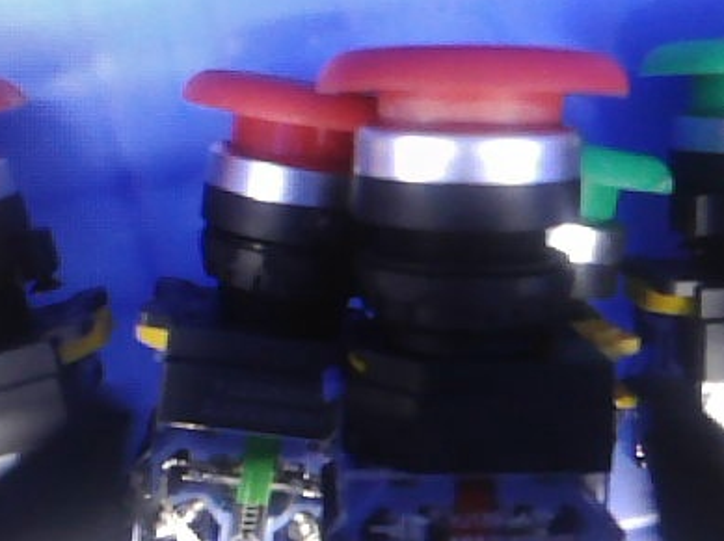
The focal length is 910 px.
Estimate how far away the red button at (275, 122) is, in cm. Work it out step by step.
True size ≈ 1.2 cm
Edge pixels: (268, 159), (284, 79)
Size in pixels = √((284 - 268)² + (159 - 79)²) = 82 px
Distance from the camera = focal length × true size / size in pixels = 910 × 1.2 / 82 = 13.3 cm
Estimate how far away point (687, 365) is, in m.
0.15
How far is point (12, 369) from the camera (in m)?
0.13
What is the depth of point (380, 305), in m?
0.11
